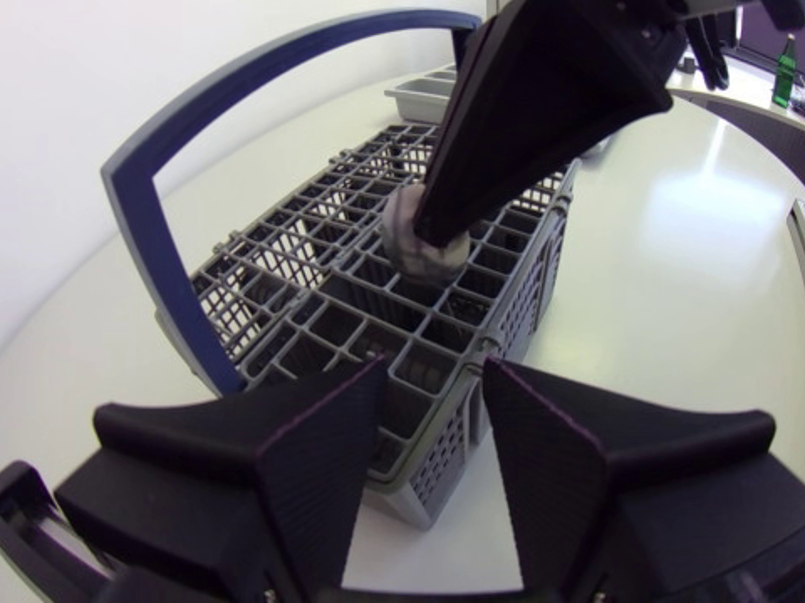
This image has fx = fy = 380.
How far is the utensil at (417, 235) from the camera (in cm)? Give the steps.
Physical span: about 3.9 cm
Edge pixels: (386, 202), (455, 275)
Apparent span = sqrt((455 - 386)^2 + (275 - 202)^2) = 100 px
Distance from the camera = focal length * physical span / apparent span = 380 * 3.9 / 100 = 14.8 cm
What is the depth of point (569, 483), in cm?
4.9
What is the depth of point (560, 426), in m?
0.06
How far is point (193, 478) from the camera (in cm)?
3.6
